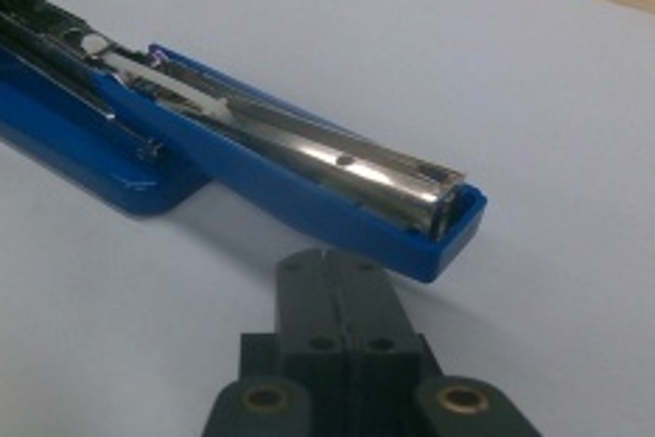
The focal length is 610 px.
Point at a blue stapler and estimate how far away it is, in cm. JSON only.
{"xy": [132, 119], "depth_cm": 17.6}
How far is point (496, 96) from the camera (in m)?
0.226
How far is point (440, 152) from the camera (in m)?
0.204
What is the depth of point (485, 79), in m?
0.233
